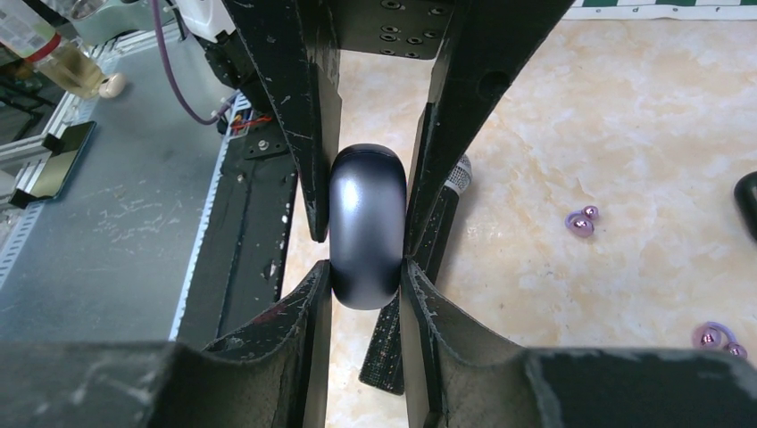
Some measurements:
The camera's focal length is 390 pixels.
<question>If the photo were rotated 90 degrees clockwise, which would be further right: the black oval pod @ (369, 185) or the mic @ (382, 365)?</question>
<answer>the black oval pod</answer>
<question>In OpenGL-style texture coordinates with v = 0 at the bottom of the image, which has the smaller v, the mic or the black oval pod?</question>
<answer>the mic</answer>
